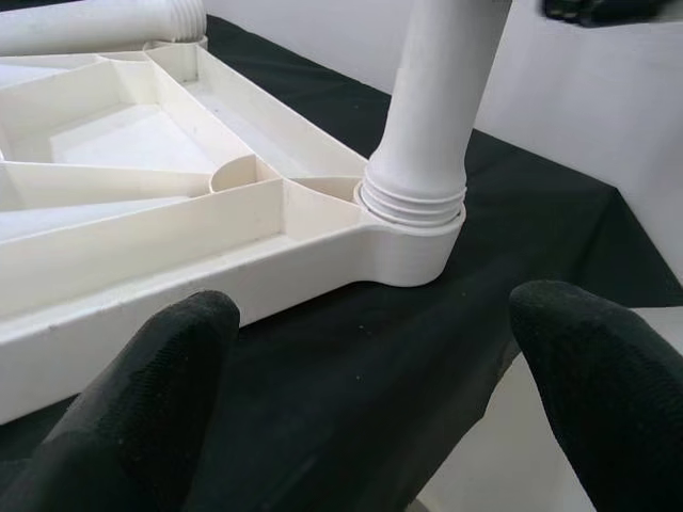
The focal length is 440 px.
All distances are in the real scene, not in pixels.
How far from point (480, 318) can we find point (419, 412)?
0.063 meters

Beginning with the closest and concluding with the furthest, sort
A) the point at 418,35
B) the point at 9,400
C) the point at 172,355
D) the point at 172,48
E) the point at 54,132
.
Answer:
the point at 172,355 < the point at 9,400 < the point at 418,35 < the point at 54,132 < the point at 172,48

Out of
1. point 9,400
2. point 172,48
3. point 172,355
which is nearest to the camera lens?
point 172,355

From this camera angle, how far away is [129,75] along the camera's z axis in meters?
0.355

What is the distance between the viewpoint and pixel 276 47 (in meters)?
0.543

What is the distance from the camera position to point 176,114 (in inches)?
13.53

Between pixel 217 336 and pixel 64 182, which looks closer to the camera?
pixel 217 336

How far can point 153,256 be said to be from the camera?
0.688ft

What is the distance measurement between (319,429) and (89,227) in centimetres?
12.7

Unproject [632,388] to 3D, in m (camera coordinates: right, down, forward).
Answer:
(0.042, 0.020, 0.065)

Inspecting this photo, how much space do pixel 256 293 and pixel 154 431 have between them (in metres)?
0.126

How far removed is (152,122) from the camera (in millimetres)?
351

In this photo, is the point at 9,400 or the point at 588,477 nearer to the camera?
the point at 588,477

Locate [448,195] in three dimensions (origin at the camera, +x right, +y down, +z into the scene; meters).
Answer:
(0.048, -0.027, 0.208)

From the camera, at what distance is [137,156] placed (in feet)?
1.012

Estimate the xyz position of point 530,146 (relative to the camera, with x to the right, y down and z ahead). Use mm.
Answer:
(165, -96, 393)

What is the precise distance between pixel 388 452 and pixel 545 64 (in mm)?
333

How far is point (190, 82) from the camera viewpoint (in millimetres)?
426

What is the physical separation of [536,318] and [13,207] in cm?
24.9

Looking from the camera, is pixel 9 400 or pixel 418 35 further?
pixel 418 35

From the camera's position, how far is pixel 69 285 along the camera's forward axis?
194mm

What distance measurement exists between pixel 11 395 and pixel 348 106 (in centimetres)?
35.9

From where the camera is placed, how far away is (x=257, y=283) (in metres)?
0.185
